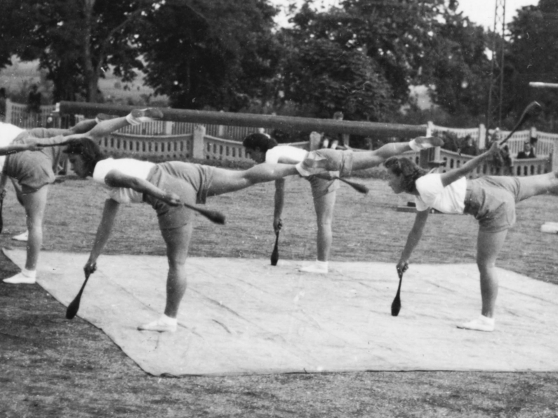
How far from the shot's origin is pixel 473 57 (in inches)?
2079

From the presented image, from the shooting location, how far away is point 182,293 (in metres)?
7.70

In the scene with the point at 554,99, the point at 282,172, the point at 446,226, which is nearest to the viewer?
the point at 282,172

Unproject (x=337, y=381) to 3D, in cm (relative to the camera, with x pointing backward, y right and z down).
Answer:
(-660, 37, 108)

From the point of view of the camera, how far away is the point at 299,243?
47.7 feet

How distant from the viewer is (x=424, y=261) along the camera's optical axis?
1312 centimetres

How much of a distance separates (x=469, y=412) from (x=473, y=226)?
12.7 meters

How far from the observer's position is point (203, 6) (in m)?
29.6

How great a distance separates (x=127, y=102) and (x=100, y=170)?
25.0 meters

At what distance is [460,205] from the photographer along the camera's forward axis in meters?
8.30

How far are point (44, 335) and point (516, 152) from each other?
31694mm

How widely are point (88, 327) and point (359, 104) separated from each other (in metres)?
27.4

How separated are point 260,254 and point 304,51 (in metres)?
22.8

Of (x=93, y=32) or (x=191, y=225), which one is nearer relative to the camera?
(x=191, y=225)

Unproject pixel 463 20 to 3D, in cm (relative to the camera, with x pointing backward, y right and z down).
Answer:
(-4846, 859, -877)

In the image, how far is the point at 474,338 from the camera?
26.7ft

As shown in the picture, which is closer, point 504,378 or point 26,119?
point 504,378

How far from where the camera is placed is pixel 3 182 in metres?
11.0

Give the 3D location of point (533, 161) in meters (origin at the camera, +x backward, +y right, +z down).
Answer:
(-28.93, 7.06, -1.32)

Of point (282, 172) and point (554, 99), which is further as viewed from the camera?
point (554, 99)

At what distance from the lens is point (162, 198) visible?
7.07 m

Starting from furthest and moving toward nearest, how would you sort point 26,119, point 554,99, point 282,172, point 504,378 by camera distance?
point 554,99 > point 26,119 > point 282,172 > point 504,378

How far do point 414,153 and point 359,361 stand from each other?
393 centimetres
